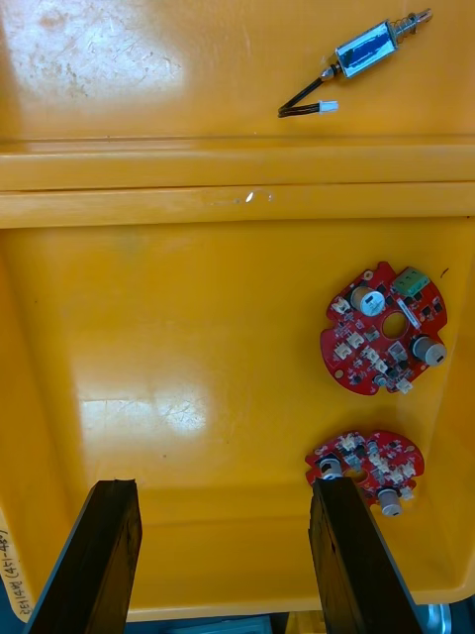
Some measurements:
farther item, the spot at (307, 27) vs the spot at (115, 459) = spot at (115, 459)
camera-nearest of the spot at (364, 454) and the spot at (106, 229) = spot at (106, 229)
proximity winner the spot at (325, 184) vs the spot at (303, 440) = spot at (325, 184)
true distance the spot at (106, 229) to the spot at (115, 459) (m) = 0.181
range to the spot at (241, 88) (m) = 0.210
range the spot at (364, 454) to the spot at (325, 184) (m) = 0.221
